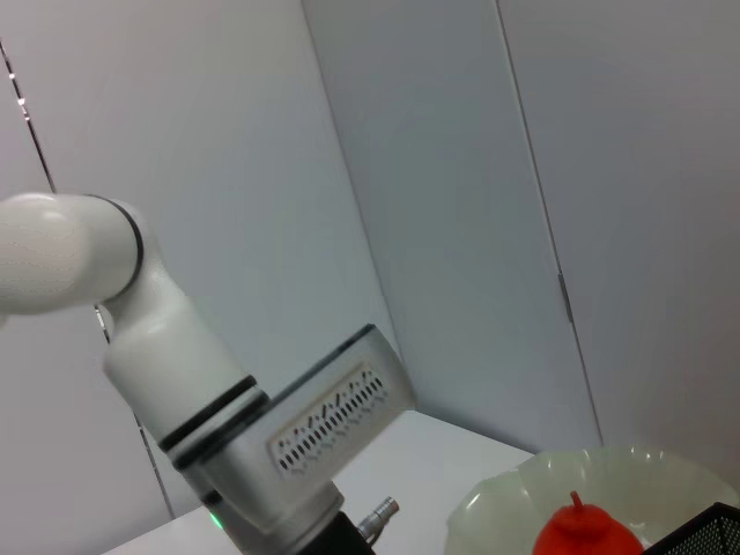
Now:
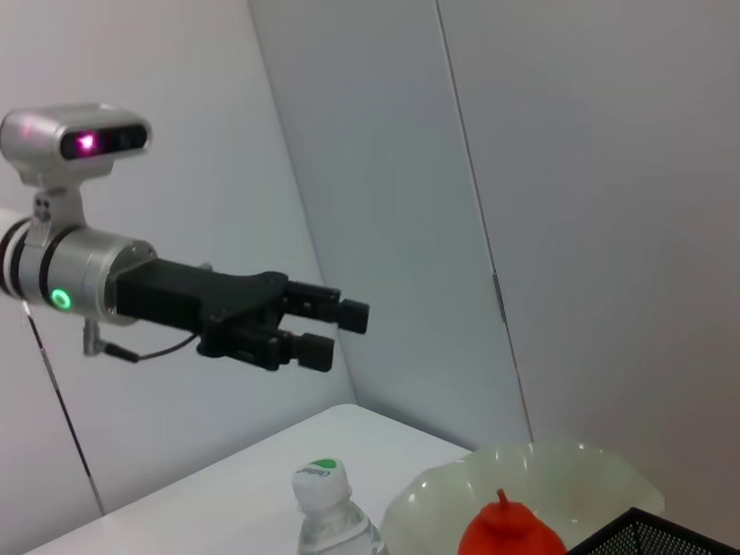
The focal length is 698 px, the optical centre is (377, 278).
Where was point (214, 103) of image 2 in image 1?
[273, 116]
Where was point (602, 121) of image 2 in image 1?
[673, 114]
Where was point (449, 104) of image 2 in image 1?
[510, 105]
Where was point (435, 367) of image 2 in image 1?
[497, 371]
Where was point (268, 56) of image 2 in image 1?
[325, 68]
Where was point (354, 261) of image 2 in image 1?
[412, 267]
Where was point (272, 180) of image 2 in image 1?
[329, 190]
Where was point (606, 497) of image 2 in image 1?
[683, 499]
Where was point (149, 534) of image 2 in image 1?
[218, 538]
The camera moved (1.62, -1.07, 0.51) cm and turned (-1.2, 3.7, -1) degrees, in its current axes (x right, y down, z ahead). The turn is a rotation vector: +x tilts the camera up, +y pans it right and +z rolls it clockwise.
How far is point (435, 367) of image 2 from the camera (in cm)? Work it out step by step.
Match in image 1: (497, 371)
Lens distortion: small
Corrected for the turn = (497, 371) rotated by (1.2, -3.7, 1) degrees = (449, 357)
Disparity in x = 449 − 435 = 14 px
Pixels from centre = 449 − 377 = 72 px
Depth = (focal length × move right − pixels from centre × move ahead) ÷ disparity = (698 × 1.62 − 72 × 0.51) ÷ 14 = (1130.76 − 36.72) ÷ 14 = 1094.04 ÷ 14 = 78.1 cm
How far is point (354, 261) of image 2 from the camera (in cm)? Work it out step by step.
Match in image 1: (412, 267)
Lens distortion: small
Corrected for the turn = (412, 267) rotated by (1.2, -3.7, 1) degrees = (367, 253)
Disparity in x = 367 − 354 = 13 px
Pixels from centre = 367 − 377 = -10 px
Depth = (focal length × move right − pixels from centre × move ahead) ÷ disparity = (698 × 1.62 − (-10) × 0.51) ÷ 13 = (1130.76 − (-5.1)) ÷ 13 = 1135.86 ÷ 13 = 87.4 cm
